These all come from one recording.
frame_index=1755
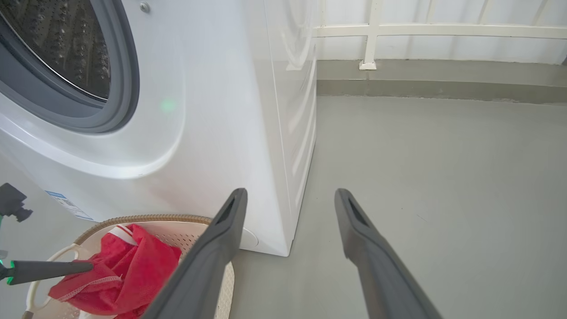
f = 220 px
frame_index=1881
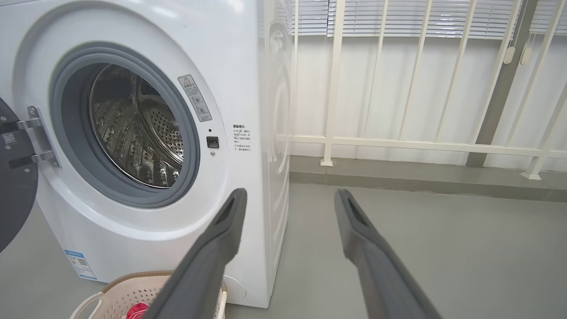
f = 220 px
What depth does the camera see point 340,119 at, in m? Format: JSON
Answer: {"answer_m": 1.443}
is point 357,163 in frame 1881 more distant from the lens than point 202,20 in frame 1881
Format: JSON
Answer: {"answer": true}
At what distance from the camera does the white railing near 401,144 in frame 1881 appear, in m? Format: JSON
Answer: {"answer_m": 1.354}
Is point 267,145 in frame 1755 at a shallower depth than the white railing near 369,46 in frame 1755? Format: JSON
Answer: {"answer": true}
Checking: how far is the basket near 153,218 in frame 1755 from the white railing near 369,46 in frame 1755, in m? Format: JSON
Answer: {"answer_m": 1.126}
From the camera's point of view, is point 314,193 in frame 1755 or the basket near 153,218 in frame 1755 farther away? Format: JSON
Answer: {"answer": "point 314,193 in frame 1755"}
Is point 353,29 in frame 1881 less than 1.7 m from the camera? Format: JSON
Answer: {"answer": true}
